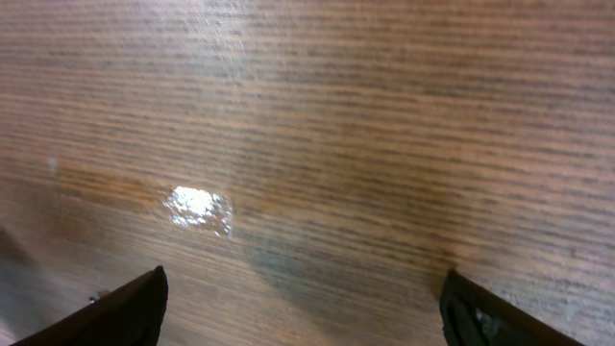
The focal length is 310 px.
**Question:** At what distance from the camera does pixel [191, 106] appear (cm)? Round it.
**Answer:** 10 cm

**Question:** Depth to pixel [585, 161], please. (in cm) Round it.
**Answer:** 7 cm

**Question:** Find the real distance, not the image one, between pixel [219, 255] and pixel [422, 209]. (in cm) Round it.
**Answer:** 8 cm

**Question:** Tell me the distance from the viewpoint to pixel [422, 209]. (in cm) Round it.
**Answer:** 9 cm

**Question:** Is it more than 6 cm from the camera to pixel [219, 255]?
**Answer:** Yes

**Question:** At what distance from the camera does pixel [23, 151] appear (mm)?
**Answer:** 136 mm

